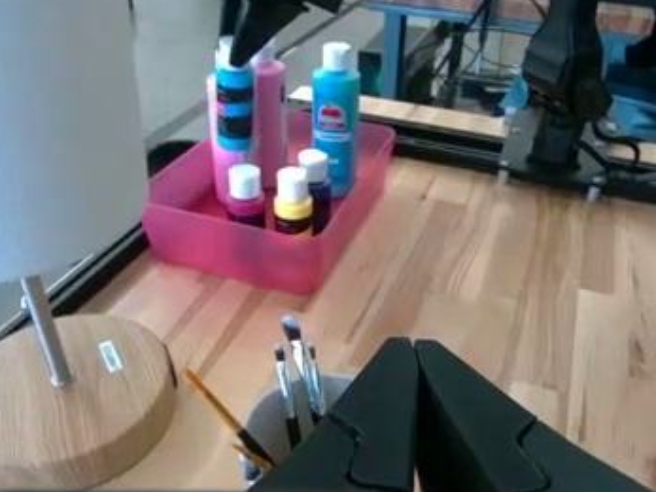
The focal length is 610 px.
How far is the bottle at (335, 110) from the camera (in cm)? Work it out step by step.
Actual span ≈ 15.9 cm
Edge pixels: (335, 42), (335, 195)
Span in the image = 195 - 42 = 153 px
Distance = focal length · actual span / span in the image = 610 · 15.9 / 153 = 63.4 cm
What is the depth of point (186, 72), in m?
3.556
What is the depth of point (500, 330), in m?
0.526
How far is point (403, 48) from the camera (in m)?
1.942
